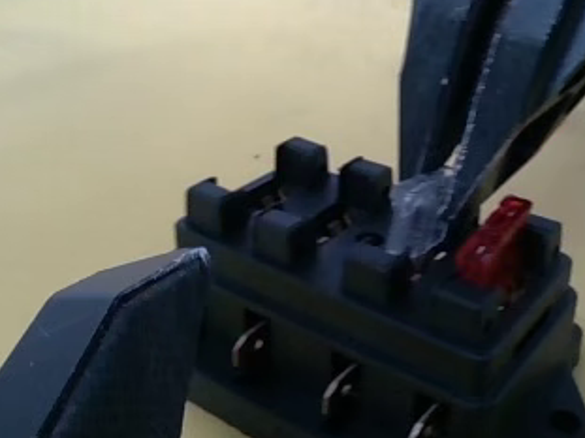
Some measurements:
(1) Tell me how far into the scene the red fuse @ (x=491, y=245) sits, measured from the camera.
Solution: Estimated at 10.5 cm.
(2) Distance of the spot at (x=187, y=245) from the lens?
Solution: Roughly 13.2 cm from the viewpoint.
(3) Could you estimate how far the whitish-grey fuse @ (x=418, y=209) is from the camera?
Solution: The whitish-grey fuse @ (x=418, y=209) sits about 11.7 cm away.
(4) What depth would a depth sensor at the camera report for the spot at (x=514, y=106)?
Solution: I'd say 10.0 cm.
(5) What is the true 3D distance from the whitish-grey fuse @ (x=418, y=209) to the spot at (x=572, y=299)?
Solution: I'd say 3.0 cm.
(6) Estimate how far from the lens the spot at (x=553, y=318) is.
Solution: Somewhere near 11.3 cm.
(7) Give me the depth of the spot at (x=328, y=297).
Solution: 11.4 cm, roughly.
